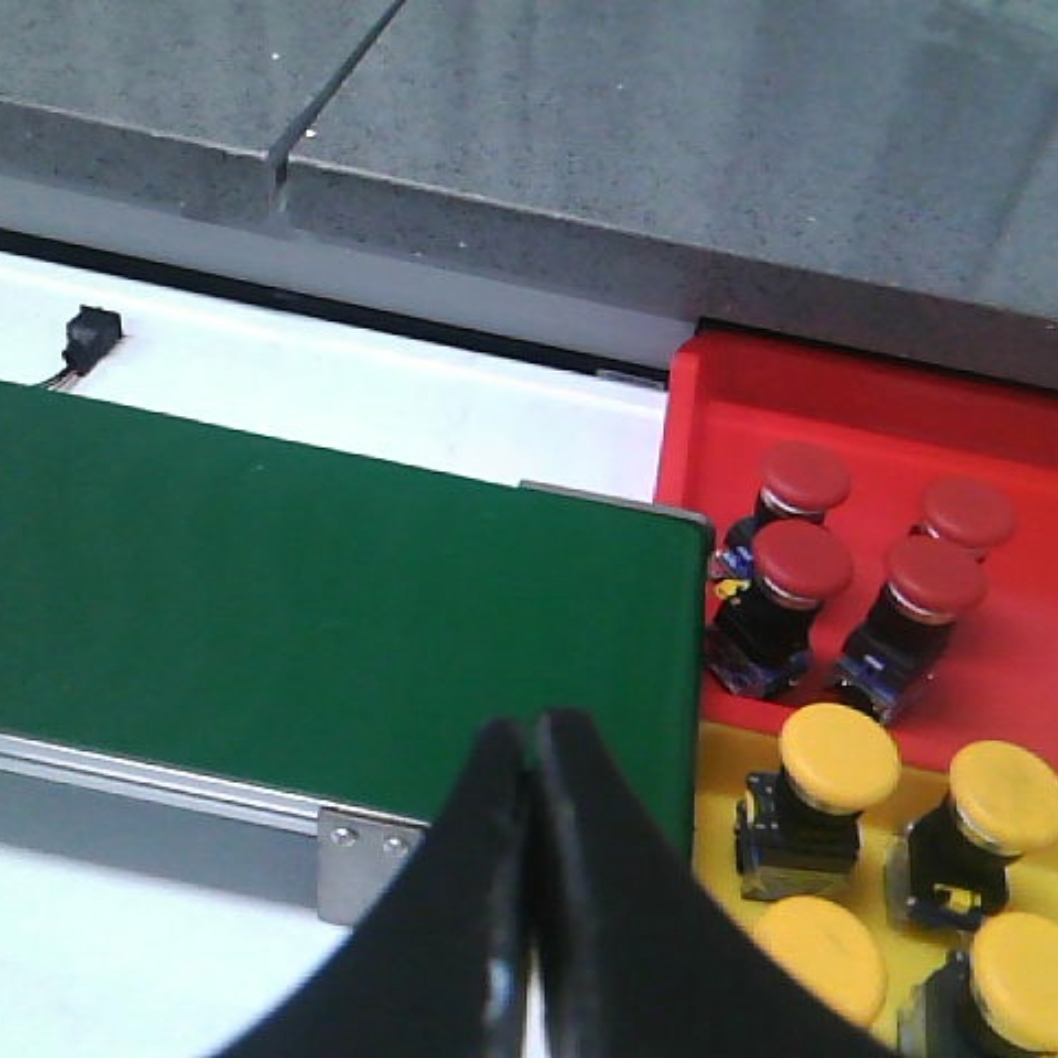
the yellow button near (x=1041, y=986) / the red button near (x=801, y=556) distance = 0.16 meters
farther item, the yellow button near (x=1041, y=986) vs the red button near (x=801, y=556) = the red button
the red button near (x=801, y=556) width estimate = 0.04 meters
